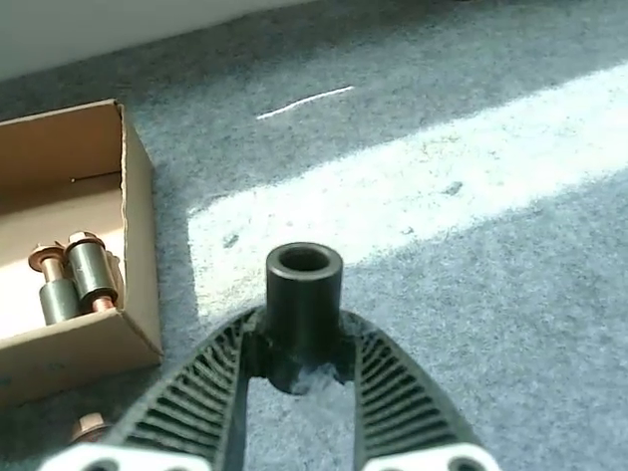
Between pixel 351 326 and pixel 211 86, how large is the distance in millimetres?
308

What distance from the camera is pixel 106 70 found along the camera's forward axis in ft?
1.308

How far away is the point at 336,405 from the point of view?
0.205 metres

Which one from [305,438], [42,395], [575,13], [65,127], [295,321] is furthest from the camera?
[575,13]

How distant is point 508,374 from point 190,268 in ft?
0.576

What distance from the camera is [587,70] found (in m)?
0.343

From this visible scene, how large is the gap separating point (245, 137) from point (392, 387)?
0.264 m

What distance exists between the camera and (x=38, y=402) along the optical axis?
0.219 m

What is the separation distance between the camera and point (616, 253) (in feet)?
0.793

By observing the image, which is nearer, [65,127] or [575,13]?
[65,127]

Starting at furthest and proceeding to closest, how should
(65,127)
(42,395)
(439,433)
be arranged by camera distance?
1. (65,127)
2. (42,395)
3. (439,433)

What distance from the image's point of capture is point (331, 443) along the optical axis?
0.642 feet

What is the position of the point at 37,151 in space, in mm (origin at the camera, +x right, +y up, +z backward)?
(-172, 52, -286)

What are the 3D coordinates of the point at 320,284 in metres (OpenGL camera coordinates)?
(0.001, -0.011, -0.102)

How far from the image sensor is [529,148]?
0.971ft

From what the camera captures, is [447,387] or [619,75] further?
[619,75]

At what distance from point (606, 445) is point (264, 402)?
0.148m

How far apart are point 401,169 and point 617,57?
0.215 metres

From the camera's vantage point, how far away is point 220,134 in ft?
1.087

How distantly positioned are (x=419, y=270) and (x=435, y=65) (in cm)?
20.0

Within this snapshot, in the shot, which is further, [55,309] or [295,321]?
[55,309]

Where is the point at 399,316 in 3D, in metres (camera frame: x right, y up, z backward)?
(0.044, -0.042, -0.230)

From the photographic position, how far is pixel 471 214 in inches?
10.49
